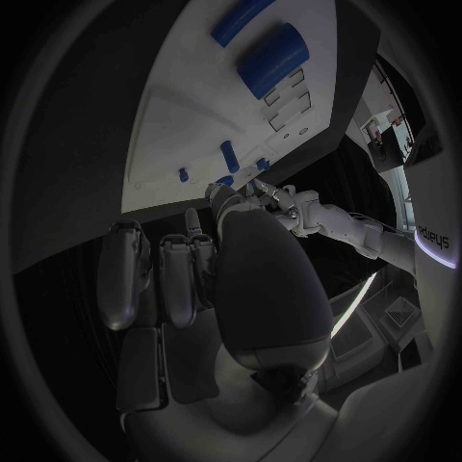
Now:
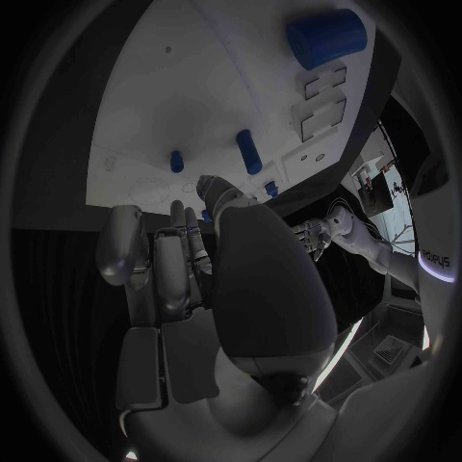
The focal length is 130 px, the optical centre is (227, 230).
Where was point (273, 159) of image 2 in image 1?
[257, 144]
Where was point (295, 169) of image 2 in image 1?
[281, 145]
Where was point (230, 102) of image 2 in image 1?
[210, 133]
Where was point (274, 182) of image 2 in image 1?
[264, 158]
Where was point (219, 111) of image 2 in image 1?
[204, 139]
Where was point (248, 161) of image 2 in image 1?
[230, 165]
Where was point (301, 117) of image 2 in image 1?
[269, 118]
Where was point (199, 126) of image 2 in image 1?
[193, 151]
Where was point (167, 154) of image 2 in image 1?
[176, 171]
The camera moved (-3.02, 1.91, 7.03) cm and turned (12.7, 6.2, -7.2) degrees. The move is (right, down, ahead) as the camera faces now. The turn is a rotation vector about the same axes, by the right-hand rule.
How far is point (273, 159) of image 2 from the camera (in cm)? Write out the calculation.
Match in image 1: (257, 144)
Lens distortion: too large to triangulate
Depth ≈ 19.8 cm
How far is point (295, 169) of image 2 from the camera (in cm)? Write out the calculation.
Match in image 1: (281, 145)
Lens distortion: too large to triangulate
Depth ≈ 23.9 cm
